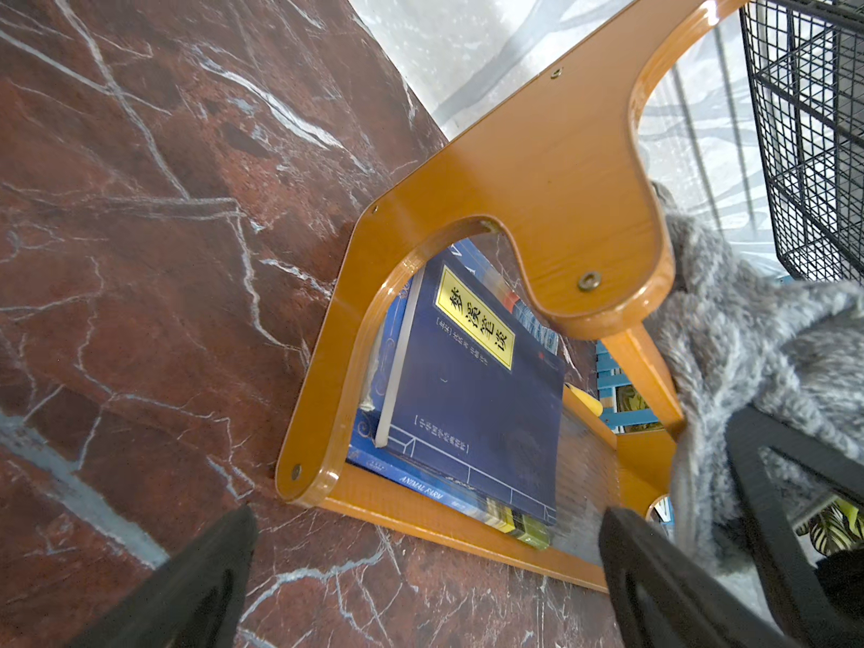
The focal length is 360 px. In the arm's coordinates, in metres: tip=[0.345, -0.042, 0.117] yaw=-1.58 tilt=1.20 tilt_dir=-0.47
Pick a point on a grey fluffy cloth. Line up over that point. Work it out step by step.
Grey fluffy cloth: at (797, 349)
Spot straight below the gripper: (240, 533)
Error right in the image: about 0.126 m
Error up in the image: about 0.063 m
Image right, in the arm's axes = (cos(yaw), sin(yaw)) = (cos(-1.58), sin(-1.58)) = (-0.009, -1.000)
Image up, in the arm's axes = (-sin(yaw), cos(yaw)) = (1.000, -0.009)
Move = error right * image right + error up * image up = 0.126 * (-0.009, -1.000) + 0.063 * (1.000, -0.009) = (0.062, -0.127) m
Goal = tip + move = (0.345, -0.042) + (0.062, -0.127) = (0.407, -0.169) m
Length of the move = sqrt(0.062^2 + (-0.127)^2) = 0.141 m
Lined up already (within 0.02 m)? 0.141 >= 0.02, so no
